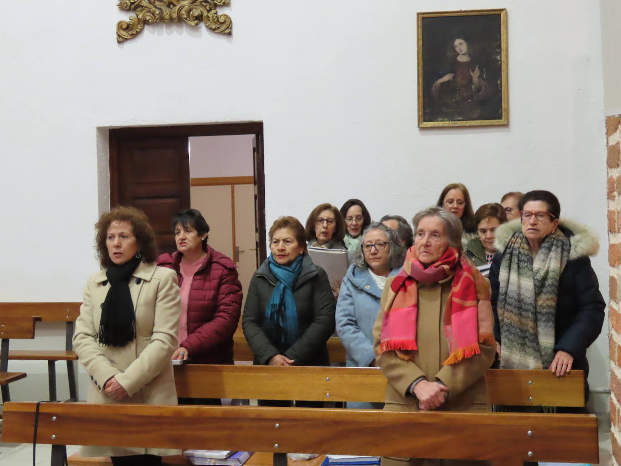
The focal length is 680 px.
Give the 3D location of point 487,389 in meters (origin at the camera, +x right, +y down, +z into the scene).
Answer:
(0.73, 0.64, 2.79)

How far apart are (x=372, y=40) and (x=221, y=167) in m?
4.36

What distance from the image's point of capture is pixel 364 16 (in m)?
5.49

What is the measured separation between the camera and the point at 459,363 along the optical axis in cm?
248

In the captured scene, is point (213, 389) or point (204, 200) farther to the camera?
point (204, 200)

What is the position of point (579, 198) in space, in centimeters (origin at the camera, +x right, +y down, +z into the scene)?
(208, -27, 525)

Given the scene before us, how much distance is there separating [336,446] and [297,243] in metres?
1.66

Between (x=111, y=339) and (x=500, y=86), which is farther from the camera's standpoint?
(x=500, y=86)

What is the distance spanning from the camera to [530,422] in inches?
81.8

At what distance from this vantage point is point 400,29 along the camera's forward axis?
5.45 meters

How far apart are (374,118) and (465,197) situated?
1.31m

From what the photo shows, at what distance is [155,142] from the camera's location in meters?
6.11

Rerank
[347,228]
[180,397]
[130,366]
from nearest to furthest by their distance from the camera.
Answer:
[130,366]
[180,397]
[347,228]

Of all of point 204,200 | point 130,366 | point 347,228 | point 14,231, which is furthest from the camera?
point 204,200

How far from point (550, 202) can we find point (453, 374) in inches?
45.7

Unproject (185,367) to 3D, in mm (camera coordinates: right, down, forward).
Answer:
(-616, 662, 3350)

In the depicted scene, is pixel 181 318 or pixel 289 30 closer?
pixel 181 318

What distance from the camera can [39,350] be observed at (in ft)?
19.3

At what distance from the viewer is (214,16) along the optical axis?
5.63m

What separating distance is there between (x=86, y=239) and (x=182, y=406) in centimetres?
392

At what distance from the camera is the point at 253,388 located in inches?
129

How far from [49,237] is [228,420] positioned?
166 inches

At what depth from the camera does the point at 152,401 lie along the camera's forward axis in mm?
2998
